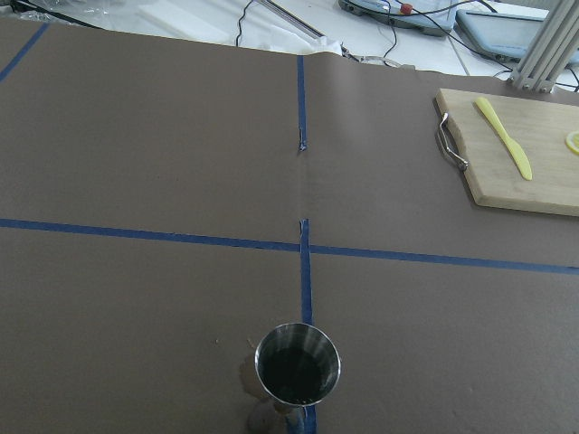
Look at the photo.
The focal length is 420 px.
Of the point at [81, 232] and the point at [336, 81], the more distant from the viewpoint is the point at [336, 81].
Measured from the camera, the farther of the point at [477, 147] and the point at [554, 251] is the point at [477, 147].
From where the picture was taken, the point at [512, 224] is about fifty centimetres away.
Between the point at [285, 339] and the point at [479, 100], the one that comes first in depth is the point at [285, 339].
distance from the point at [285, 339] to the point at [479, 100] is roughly fifty-four centimetres
